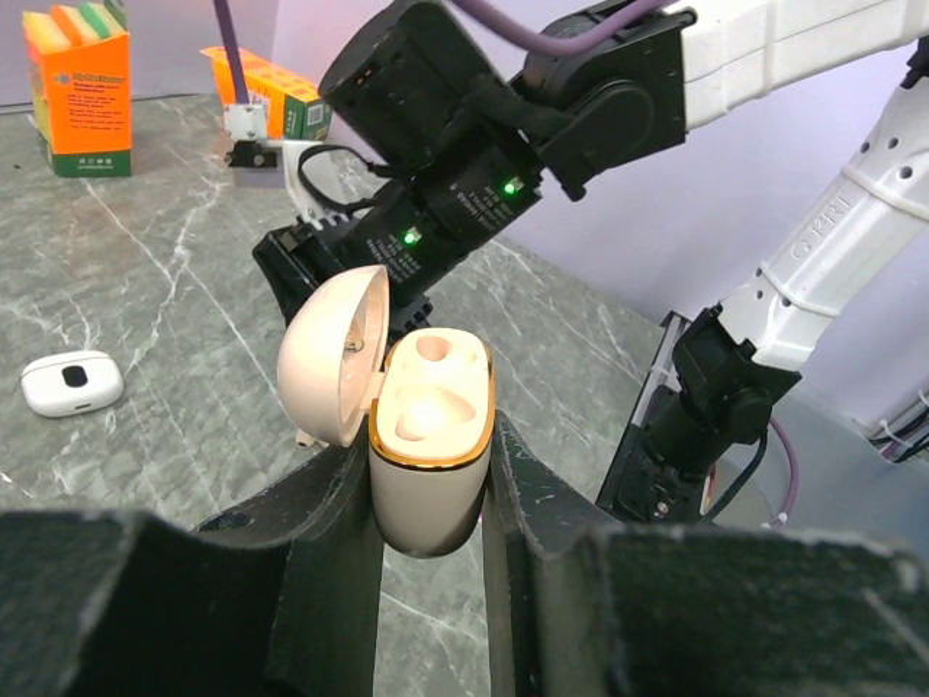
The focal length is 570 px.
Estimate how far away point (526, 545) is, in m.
0.064
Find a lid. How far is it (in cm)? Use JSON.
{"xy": [330, 356], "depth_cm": 10.0}
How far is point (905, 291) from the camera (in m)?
0.631
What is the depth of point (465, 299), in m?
0.623
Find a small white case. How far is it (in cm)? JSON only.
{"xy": [73, 384], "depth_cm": 35.6}
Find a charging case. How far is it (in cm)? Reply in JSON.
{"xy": [430, 400], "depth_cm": 11.2}
